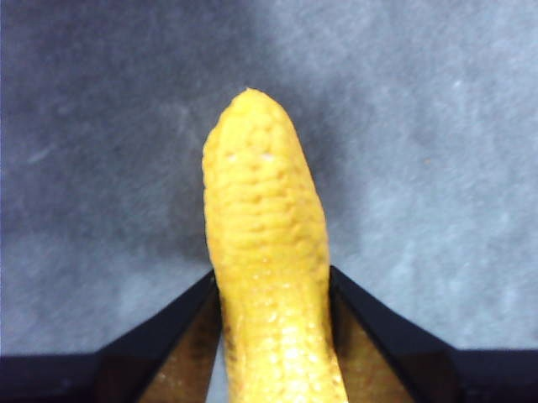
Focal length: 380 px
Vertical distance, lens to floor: 5.9 inches.
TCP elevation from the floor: 0.9 inches.
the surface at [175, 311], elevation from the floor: 1.6 inches.
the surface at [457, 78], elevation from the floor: 0.0 inches.
